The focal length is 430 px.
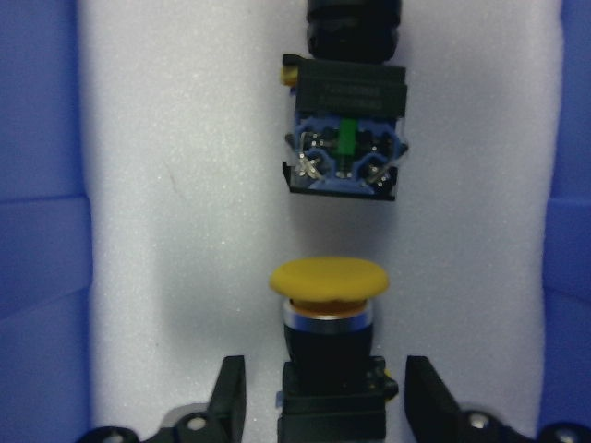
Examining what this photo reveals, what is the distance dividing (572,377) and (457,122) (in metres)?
0.10

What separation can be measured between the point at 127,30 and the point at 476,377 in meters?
0.18

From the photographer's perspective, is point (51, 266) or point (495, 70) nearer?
point (51, 266)

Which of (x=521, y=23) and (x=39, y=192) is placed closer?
(x=39, y=192)

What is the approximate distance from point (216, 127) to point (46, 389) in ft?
0.34

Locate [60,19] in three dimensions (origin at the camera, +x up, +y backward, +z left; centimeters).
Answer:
(6.7, -14.1, 7.8)

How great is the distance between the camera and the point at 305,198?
0.16 m

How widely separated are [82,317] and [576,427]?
6.14 inches

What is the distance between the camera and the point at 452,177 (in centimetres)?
15.7

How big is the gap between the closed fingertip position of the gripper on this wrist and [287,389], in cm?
2.8

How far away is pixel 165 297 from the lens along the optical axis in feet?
0.52

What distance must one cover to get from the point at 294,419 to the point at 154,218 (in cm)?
8.4

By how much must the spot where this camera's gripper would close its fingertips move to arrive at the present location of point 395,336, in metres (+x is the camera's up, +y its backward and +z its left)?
(0.015, -0.002, -0.025)

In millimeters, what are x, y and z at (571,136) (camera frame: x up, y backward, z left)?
(30, -147, -94)

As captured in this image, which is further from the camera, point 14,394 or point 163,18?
point 163,18

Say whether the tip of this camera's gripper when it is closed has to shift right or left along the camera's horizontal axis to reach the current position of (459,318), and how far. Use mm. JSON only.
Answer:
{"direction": "right", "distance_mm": 49}

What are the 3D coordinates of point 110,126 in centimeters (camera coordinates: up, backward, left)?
(3.5, -15.3, 6.7)

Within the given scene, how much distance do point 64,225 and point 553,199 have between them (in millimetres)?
169

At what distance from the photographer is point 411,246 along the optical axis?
16.0 centimetres

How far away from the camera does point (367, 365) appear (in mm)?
141

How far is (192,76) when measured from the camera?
0.500 feet

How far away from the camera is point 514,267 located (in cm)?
16.0

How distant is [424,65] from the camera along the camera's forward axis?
0.504 feet

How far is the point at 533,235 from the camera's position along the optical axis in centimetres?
15.9
